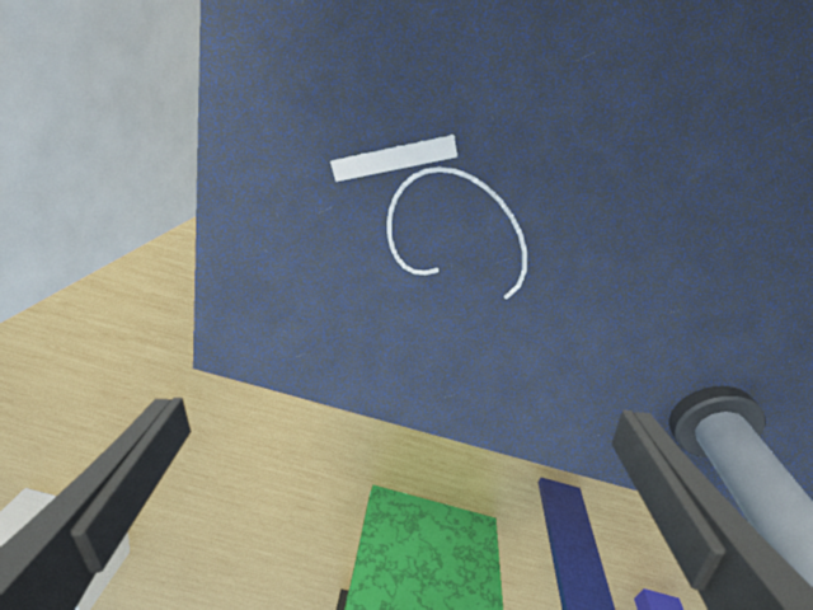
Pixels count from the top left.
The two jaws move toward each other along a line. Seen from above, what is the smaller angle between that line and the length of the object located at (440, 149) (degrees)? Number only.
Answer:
14
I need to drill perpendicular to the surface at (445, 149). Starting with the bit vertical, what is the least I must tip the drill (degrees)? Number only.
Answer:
0
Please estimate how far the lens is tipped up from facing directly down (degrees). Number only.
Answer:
29
